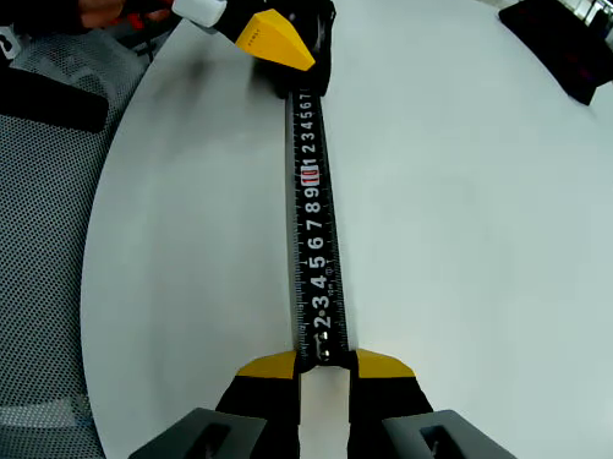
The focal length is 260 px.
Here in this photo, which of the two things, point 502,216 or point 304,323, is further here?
point 502,216

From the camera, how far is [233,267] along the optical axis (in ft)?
0.485

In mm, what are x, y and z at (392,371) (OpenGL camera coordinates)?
(31, -53, -82)

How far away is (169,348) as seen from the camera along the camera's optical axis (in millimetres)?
134

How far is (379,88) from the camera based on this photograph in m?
0.185

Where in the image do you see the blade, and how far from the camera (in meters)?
(312, 241), 0.126 meters

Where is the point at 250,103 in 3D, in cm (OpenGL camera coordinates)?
(-4.7, 10.1, -18.9)

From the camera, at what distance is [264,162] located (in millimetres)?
169

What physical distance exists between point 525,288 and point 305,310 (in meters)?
0.149

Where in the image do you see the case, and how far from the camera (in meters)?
(299, 15), 0.136 meters

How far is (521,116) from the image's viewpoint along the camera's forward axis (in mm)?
169

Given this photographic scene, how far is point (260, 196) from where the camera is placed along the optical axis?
0.161m

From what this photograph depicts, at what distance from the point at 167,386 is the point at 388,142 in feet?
0.727

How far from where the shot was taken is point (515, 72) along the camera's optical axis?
7.46 inches

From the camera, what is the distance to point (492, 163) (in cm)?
15.7

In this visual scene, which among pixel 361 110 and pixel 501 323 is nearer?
pixel 501 323

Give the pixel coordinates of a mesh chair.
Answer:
(17,278)

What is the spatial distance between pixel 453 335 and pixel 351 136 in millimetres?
146

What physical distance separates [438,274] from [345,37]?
243 millimetres
